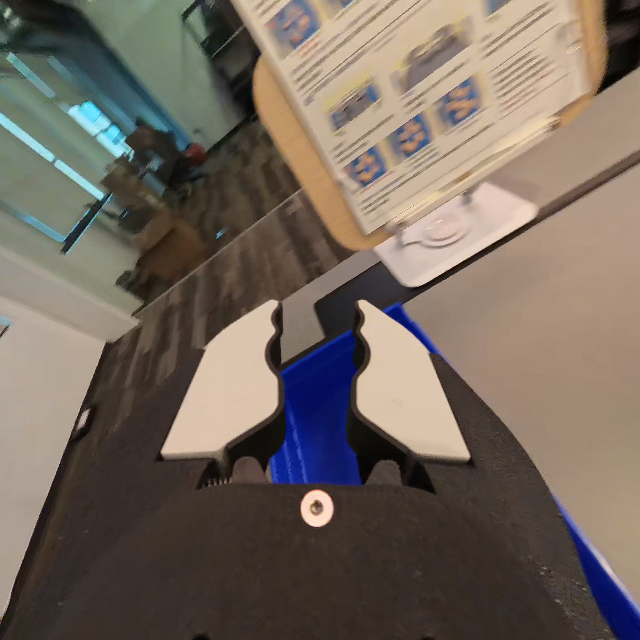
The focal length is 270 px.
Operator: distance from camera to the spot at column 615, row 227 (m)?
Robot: About 0.343 m
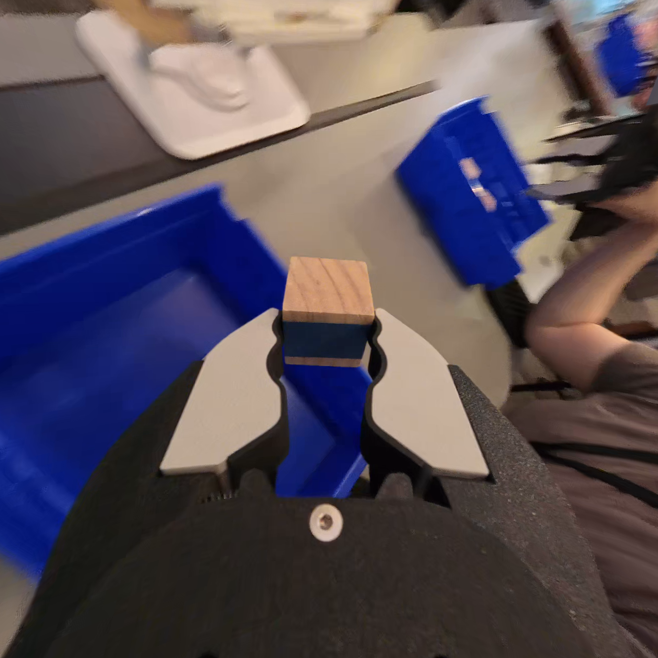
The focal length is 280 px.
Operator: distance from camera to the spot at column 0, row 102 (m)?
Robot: About 0.239 m
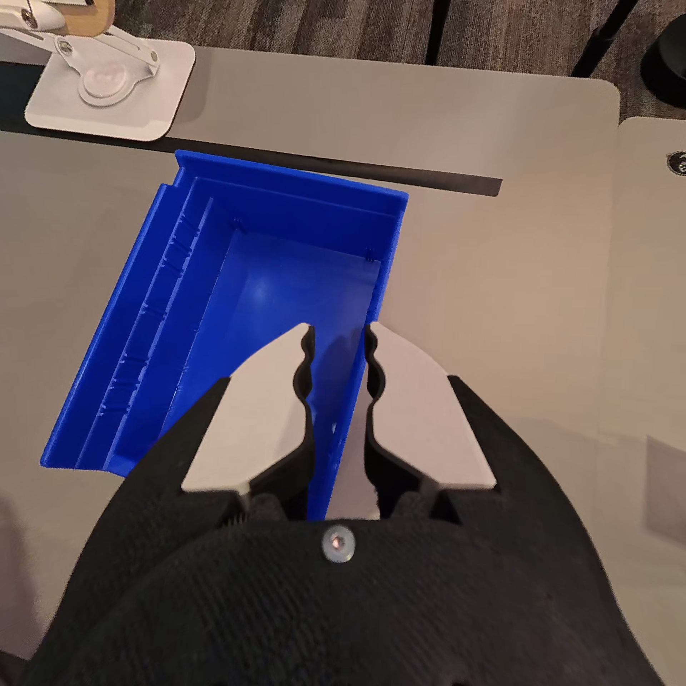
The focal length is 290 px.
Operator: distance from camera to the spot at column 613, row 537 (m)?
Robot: About 0.288 m
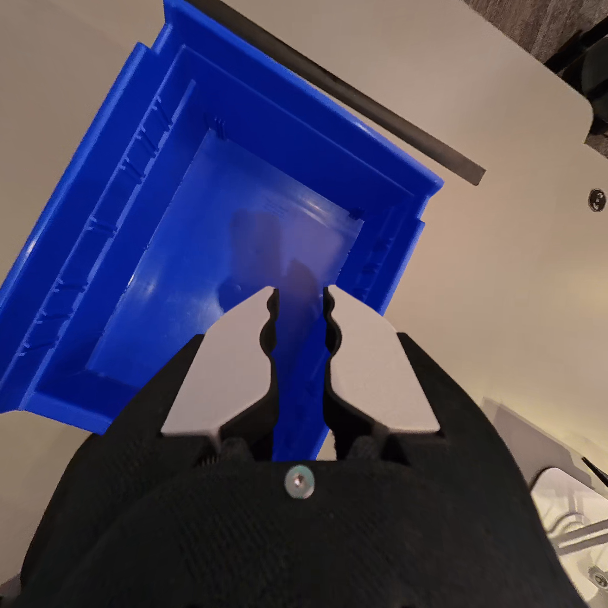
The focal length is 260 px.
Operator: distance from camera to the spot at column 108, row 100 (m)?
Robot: About 0.146 m
